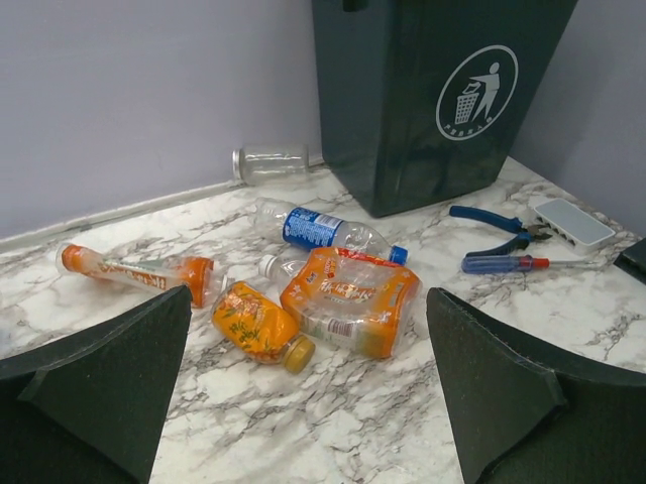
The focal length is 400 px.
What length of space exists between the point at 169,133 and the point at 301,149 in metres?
0.21

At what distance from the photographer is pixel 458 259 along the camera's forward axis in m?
0.57

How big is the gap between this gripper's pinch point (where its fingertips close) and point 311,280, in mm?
334

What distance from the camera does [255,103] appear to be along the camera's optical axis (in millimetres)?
660

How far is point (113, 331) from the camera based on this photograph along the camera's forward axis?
99 mm

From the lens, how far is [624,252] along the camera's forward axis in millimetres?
555

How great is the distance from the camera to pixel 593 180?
69.6 centimetres

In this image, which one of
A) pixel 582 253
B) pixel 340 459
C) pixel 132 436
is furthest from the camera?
pixel 582 253

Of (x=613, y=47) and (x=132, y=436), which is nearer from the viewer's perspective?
(x=132, y=436)

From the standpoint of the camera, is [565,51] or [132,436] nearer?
[132,436]

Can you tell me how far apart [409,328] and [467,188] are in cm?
30.8

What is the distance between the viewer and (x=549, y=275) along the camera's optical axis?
552 mm

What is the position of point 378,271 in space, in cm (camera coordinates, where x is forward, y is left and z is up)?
(48.1, -6.3, -3.0)

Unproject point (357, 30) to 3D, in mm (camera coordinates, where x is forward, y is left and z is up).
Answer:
(483, -39, 266)

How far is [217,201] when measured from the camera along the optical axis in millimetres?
669

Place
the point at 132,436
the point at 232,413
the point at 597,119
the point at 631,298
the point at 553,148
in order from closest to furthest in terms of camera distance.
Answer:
the point at 132,436
the point at 232,413
the point at 631,298
the point at 597,119
the point at 553,148

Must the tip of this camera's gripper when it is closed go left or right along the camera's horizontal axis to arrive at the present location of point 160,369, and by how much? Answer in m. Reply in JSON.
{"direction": "left", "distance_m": 0.044}

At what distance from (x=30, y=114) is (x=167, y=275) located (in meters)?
0.30

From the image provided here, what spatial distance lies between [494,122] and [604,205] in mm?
289

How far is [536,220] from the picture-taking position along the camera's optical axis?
2.071ft

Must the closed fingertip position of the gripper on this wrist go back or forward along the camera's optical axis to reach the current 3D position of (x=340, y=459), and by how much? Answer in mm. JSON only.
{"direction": "forward", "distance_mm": 224}

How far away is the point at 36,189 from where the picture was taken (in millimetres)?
586

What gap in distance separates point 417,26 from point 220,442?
47.7 cm

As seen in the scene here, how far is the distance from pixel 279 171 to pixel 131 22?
11.73 inches

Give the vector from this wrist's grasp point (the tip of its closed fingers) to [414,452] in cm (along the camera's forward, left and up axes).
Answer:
(23.0, -9.2, -18.0)

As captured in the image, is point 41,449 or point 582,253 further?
point 582,253

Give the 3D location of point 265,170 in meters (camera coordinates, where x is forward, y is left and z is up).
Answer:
(0.689, 0.105, 0.132)
